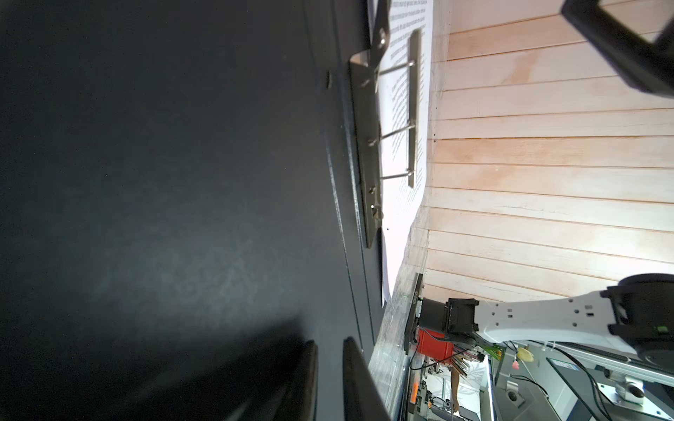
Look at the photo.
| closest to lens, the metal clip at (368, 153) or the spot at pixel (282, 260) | spot at pixel (282, 260) |
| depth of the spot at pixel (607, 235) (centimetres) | 61 |
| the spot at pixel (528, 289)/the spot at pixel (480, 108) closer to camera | spot at pixel (480, 108) |
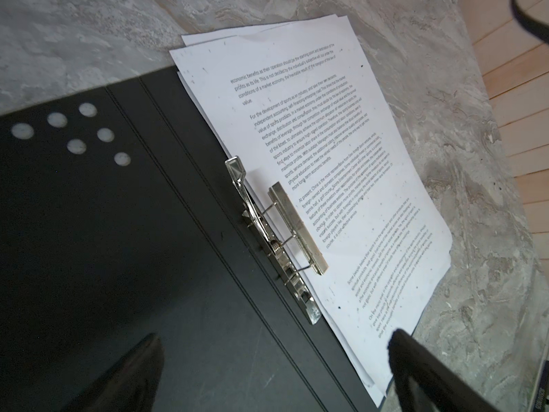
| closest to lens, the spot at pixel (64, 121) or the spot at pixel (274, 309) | spot at pixel (64, 121) |
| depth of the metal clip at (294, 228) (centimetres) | 16 |
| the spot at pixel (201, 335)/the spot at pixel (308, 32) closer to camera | spot at pixel (201, 335) |
